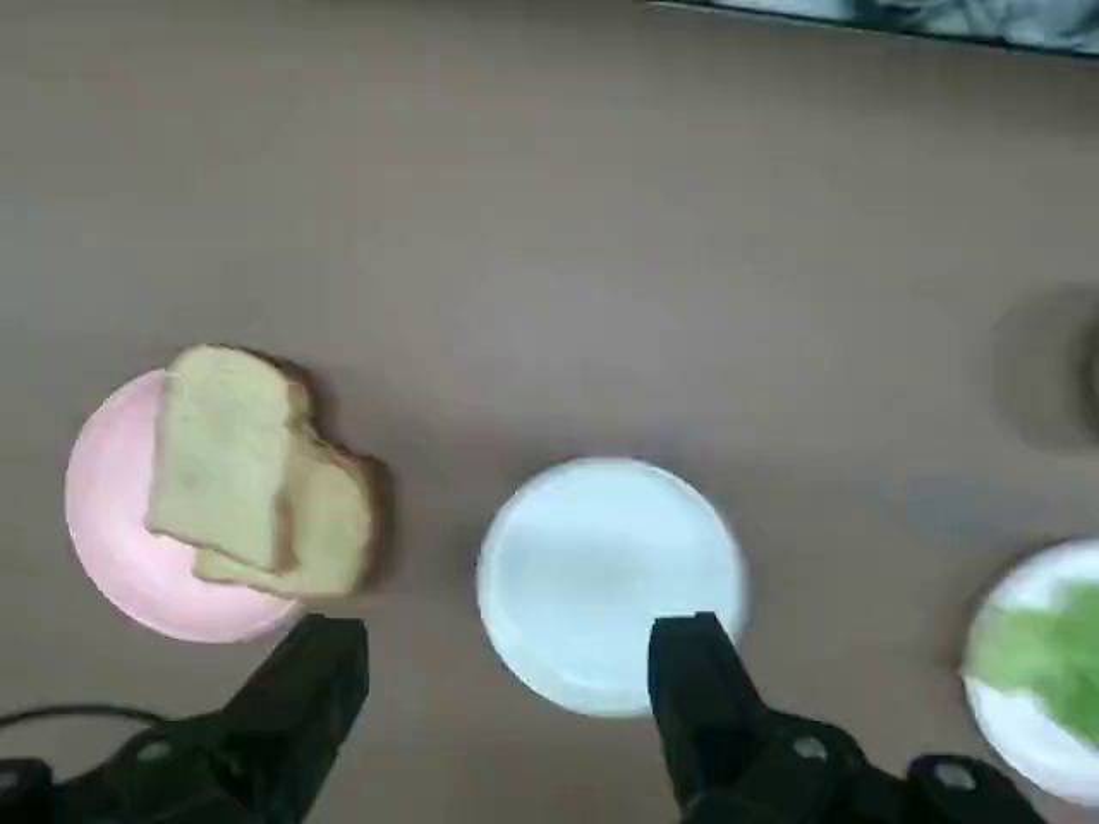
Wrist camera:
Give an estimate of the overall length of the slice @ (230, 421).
Roughly 13.9 cm
